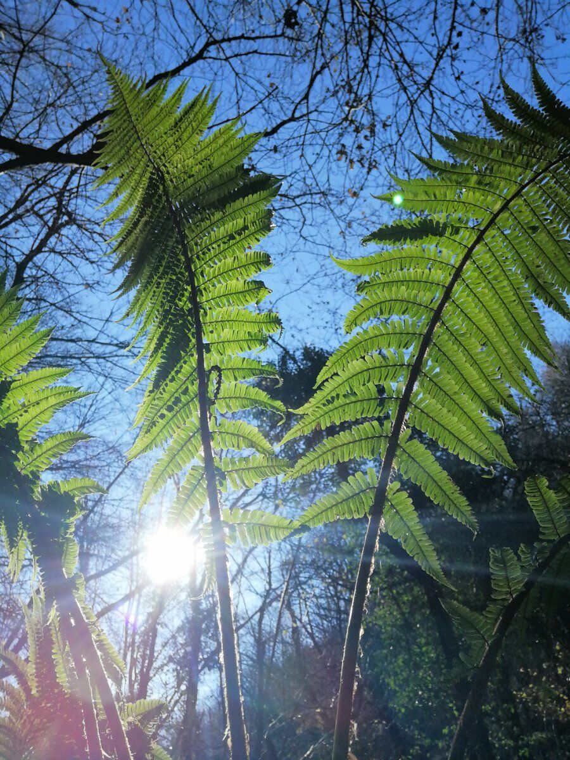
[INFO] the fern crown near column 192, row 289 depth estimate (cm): 67.9
